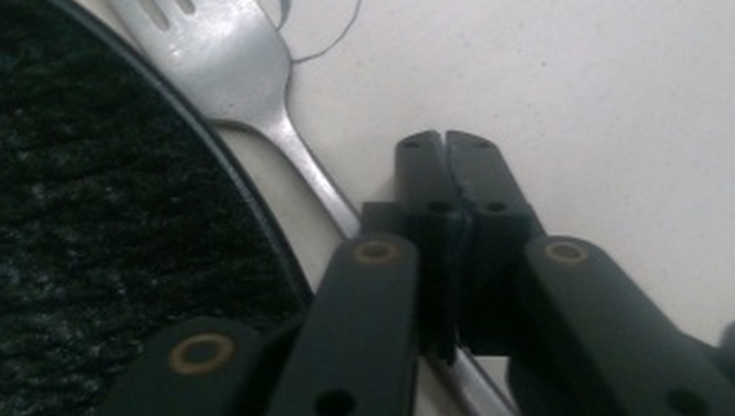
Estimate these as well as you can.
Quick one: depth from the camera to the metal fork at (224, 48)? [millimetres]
109 millimetres

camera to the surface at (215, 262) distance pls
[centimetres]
8.9 centimetres

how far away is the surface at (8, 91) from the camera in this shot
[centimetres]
8.9 centimetres

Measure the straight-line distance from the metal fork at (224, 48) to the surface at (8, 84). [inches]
1.5 inches

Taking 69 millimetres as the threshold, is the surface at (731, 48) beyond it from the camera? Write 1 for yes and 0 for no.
1

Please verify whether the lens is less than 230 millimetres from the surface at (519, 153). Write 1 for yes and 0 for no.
1

